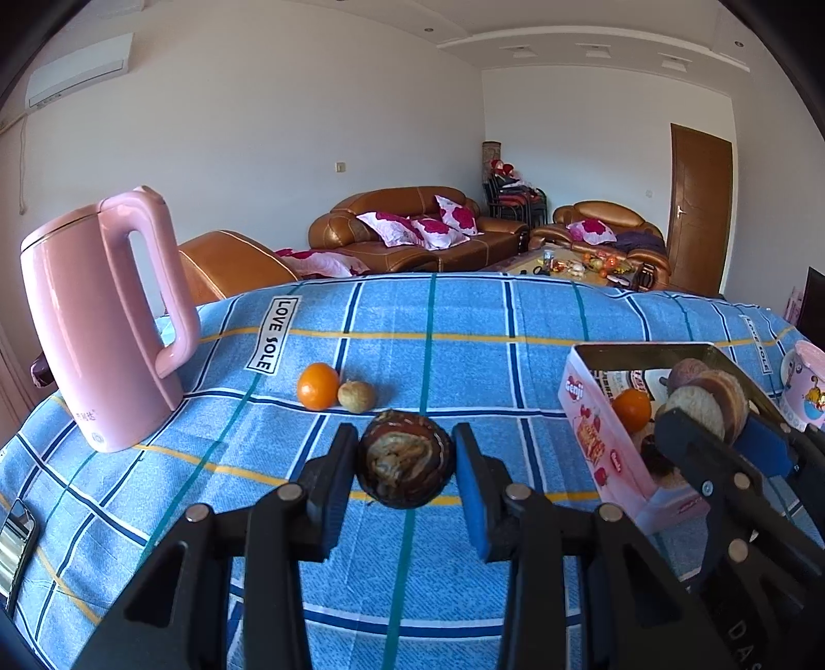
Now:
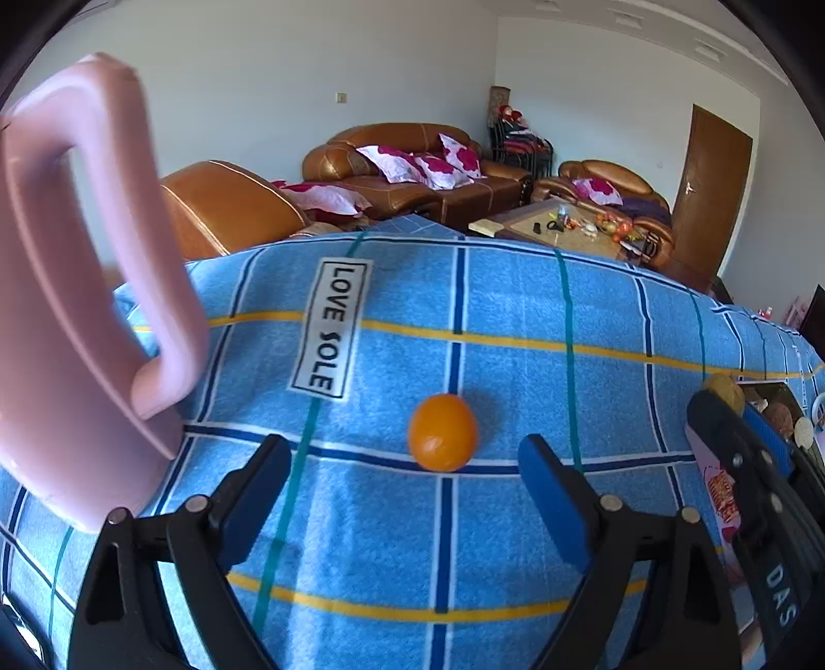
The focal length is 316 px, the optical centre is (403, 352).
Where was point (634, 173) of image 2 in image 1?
[626, 207]
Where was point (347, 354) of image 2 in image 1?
[279, 349]
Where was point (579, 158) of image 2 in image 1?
[571, 202]
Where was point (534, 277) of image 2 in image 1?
[408, 293]
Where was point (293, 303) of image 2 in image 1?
[254, 322]
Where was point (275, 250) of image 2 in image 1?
[250, 294]
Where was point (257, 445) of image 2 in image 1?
[221, 397]
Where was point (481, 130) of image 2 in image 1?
[476, 187]
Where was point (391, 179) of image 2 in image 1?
[388, 243]
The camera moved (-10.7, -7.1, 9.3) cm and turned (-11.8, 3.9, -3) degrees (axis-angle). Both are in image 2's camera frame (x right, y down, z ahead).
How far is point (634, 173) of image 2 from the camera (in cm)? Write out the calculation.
Match in image 1: (626, 207)
Lens distortion: too large to triangulate
Depth: about 246.5 cm
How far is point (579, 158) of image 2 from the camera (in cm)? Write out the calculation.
Match in image 1: (571, 202)
Lens distortion: too large to triangulate
Depth: about 294.2 cm
